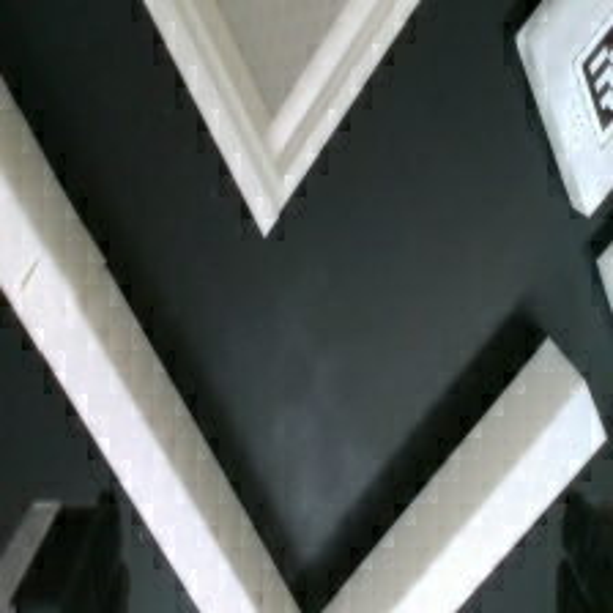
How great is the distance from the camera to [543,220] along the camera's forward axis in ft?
0.665

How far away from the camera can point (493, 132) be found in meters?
0.195

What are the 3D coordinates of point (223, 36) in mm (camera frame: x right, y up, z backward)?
(-36, 61, -178)

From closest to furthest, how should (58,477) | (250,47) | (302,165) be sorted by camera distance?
(302,165)
(250,47)
(58,477)

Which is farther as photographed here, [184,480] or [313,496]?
[313,496]

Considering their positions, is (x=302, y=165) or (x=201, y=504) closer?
(x=302, y=165)

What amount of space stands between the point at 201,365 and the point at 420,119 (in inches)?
4.79

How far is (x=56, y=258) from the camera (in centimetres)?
17.2

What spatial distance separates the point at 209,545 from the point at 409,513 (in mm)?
99

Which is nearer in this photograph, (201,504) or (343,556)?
(201,504)

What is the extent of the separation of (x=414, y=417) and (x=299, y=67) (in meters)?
0.111

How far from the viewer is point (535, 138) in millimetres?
196

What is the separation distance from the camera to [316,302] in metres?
0.207

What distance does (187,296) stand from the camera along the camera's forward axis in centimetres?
20.5

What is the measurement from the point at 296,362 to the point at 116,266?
88mm

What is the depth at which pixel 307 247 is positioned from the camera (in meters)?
0.202

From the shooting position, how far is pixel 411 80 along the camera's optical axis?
7.50 inches

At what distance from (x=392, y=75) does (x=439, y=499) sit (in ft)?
0.378

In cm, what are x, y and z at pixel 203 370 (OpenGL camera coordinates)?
(-5.2, -1.9, -21.1)

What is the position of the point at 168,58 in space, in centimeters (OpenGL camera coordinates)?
(-6.1, 5.9, -18.6)

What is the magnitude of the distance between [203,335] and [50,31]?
0.097 m

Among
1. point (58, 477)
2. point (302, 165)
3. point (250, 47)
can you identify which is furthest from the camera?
point (58, 477)

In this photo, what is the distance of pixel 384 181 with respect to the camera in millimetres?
198
